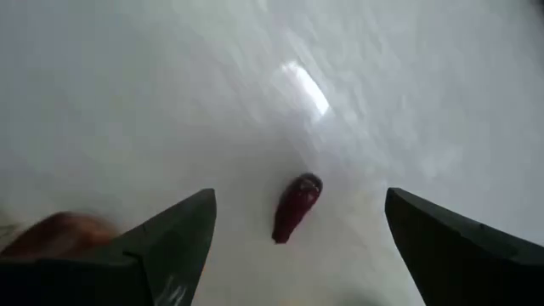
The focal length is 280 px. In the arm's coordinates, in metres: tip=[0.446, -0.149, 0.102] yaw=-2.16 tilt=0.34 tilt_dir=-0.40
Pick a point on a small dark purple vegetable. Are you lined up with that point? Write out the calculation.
Small dark purple vegetable: pixel (297, 206)
Spot straight below the gripper: (297, 176)
Error right in the image ≈ -0.001 m
Error up in the image ≈ -0.021 m
Image right, in the arm's axes = (cos(yaw), sin(yaw)) = (cos(-2.16), sin(-2.16)) = (-0.556, -0.831)
Image up, in the arm's axes = (-sin(yaw), cos(yaw)) = (0.831, -0.556)
Move = error right × image right + error up × image up = -0.001 × (-0.556, -0.831) + (-0.021) × (0.831, -0.556) = (-0.017, 0.013) m
Goal = tip + move = (0.446, -0.149) + (-0.017, 0.013) = (0.429, -0.136) m
Distance to move = √((-0.017)² + 0.013²) = 0.021 m
Lined up (within 0.02 m)? 0.021 ≥ 0.02, so no
